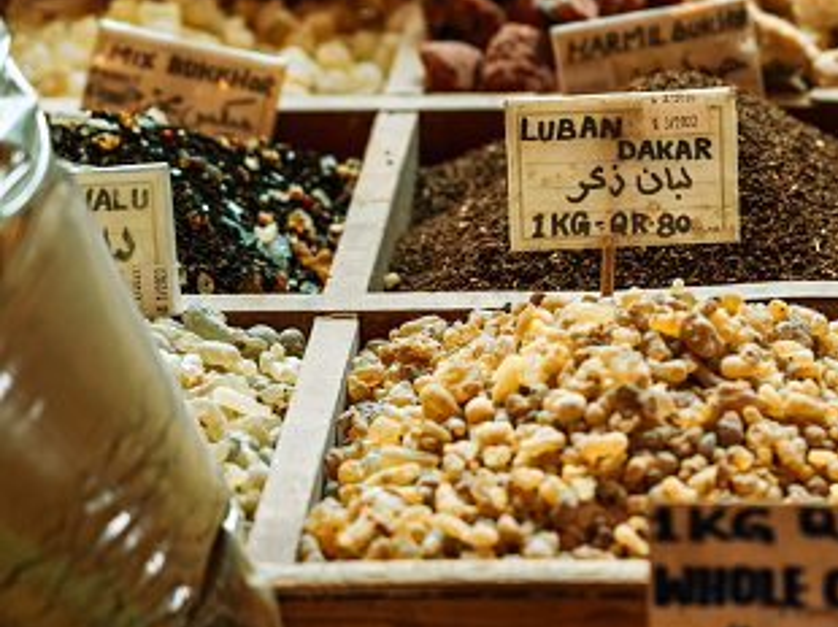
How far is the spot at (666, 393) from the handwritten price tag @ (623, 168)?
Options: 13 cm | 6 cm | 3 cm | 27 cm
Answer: 13 cm
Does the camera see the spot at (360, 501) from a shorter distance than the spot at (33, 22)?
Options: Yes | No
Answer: Yes
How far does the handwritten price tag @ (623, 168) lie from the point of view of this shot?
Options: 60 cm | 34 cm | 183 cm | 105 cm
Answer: 105 cm
